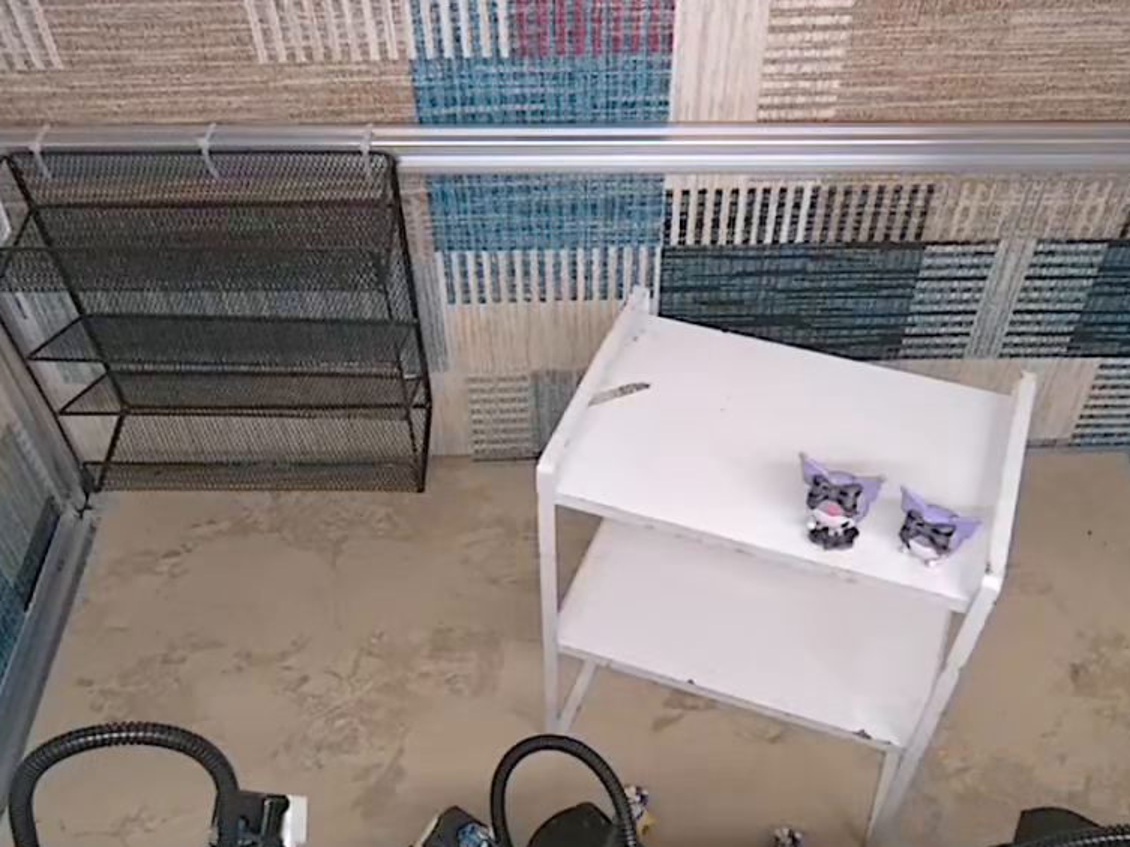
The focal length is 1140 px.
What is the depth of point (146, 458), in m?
1.246
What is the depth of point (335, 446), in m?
1.248
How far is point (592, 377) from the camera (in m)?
0.787
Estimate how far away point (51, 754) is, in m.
0.478
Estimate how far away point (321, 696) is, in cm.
105.2
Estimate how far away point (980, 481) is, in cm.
75.5
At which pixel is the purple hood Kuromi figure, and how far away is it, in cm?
(926, 532), 68.0 cm
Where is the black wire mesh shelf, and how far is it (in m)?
(200, 340), 1.140 m
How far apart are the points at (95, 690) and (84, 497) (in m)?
0.281
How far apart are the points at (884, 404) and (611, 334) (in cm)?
20.1
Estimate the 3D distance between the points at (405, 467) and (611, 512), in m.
0.385
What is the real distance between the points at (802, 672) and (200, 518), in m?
0.671
